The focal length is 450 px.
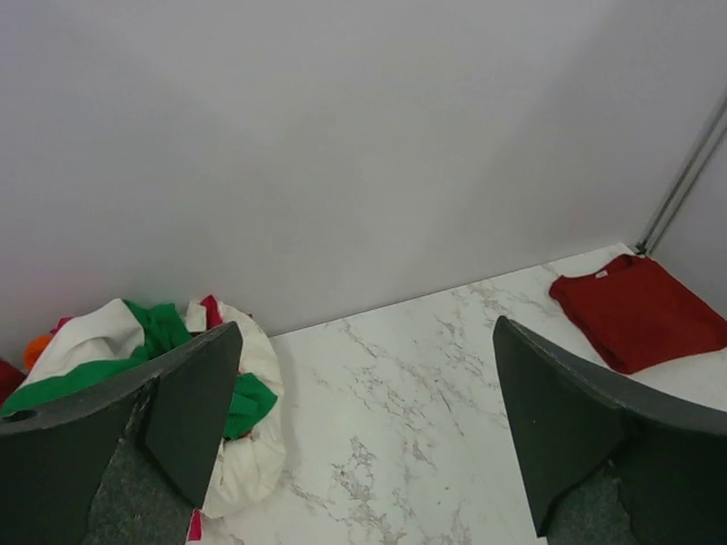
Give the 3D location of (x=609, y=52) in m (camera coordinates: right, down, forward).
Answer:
(0.329, -0.304, 0.604)

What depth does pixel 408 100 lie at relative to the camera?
56.2 centimetres

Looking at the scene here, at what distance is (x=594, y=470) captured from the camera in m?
0.083

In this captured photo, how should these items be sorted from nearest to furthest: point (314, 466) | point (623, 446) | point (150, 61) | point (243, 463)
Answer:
point (623, 446)
point (150, 61)
point (243, 463)
point (314, 466)

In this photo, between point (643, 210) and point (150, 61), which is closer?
point (150, 61)

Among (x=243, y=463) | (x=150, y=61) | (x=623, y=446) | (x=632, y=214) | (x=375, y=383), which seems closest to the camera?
(x=623, y=446)

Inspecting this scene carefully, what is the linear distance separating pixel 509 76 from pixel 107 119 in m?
0.487

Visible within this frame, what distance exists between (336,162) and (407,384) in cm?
36.4

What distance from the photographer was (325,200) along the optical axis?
0.627 meters

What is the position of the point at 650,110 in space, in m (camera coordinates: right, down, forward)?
(0.448, -0.261, 0.702)

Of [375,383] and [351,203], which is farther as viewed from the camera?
[375,383]

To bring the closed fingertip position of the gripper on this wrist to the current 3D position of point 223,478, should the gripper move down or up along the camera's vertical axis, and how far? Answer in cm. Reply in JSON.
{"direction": "down", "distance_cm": 21.4}

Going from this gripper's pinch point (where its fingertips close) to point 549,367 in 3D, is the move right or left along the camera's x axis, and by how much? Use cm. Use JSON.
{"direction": "right", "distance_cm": 4.3}

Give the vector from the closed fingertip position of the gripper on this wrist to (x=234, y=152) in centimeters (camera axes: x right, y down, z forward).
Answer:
(-16.2, -16.6, 38.8)

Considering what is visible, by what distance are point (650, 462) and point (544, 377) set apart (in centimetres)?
4.0

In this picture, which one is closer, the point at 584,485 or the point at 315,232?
the point at 584,485

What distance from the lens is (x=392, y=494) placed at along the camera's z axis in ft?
1.973

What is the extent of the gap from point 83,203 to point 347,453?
47.5 centimetres

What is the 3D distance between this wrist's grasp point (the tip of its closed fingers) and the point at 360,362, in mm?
611

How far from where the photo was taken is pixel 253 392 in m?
0.558

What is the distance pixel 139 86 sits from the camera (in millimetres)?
456

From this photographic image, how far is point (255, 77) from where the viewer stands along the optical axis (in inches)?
19.12

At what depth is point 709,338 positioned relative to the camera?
74.7 cm

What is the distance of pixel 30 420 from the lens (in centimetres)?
6.9

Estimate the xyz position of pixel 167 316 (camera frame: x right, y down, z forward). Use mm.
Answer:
(-292, 61, 638)

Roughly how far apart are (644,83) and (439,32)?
1.195 feet

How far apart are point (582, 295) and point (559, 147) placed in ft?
0.916
